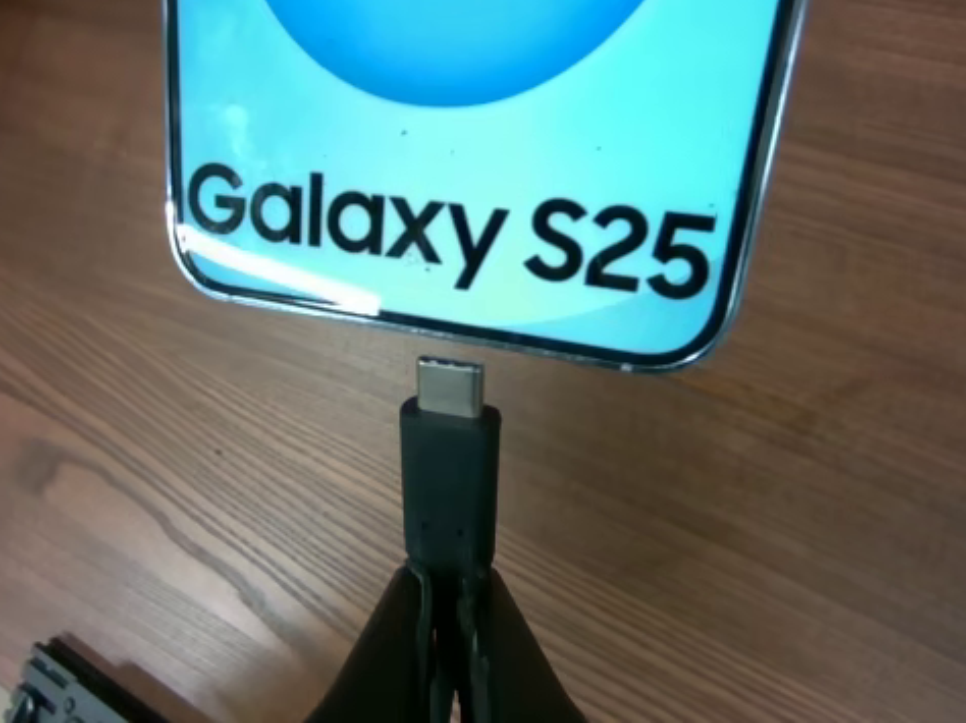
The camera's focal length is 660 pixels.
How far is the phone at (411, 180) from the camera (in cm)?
7.8
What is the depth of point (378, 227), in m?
0.078
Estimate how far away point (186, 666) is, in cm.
46.1
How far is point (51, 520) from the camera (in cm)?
51.4
